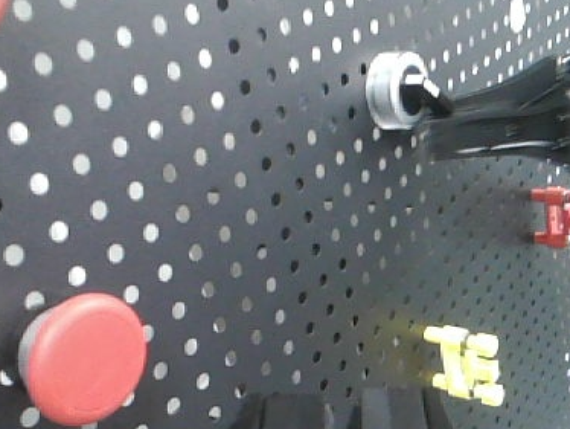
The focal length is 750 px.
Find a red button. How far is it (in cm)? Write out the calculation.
Position in the image: (81, 351)
Opposite edges: (28, 387), (142, 330)
Size in pixels = sqrt((142 - 28)^2 + (387 - 330)^2) = 127 px
Actual size ≈ 4.0 cm
Depth = focal length * actual size / size in pixels = 750 * 4.0 / 127 = 23.6 cm
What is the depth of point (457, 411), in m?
0.477
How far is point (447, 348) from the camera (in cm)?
41.9
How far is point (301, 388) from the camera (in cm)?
34.2
